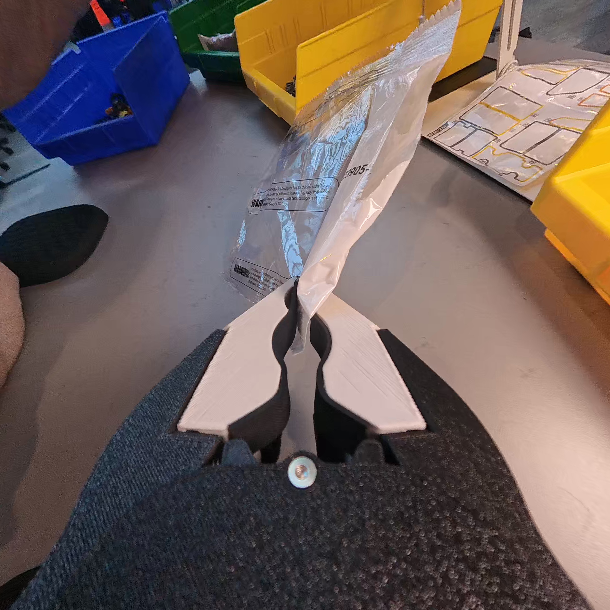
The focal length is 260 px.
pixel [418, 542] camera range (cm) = 4.3
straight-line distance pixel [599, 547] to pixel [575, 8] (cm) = 307.5
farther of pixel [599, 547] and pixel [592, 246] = pixel [592, 246]
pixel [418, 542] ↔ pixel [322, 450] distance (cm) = 13.4
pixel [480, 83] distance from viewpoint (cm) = 32.1
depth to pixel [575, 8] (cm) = 169.7
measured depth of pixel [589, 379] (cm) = 15.3
